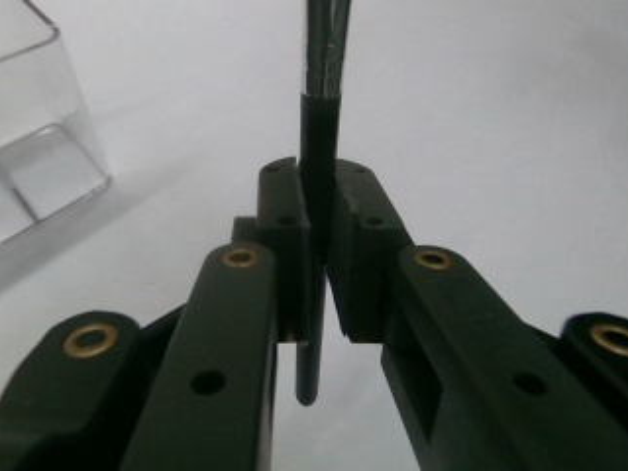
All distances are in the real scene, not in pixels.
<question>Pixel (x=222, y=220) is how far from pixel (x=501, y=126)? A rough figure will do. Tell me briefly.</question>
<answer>197 mm or so.</answer>
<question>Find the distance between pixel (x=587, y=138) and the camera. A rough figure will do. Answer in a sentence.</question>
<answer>The camera is 297 mm from pixel (x=587, y=138).</answer>
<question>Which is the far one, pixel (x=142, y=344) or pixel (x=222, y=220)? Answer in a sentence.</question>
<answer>That's pixel (x=222, y=220).</answer>
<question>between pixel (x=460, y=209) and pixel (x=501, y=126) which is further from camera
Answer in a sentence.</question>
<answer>It's pixel (x=501, y=126).</answer>
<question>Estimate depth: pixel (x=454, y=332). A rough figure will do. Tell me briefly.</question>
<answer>63 mm, roughly.</answer>
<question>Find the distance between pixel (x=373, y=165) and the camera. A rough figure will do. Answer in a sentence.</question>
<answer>Pixel (x=373, y=165) sits about 255 mm away.</answer>
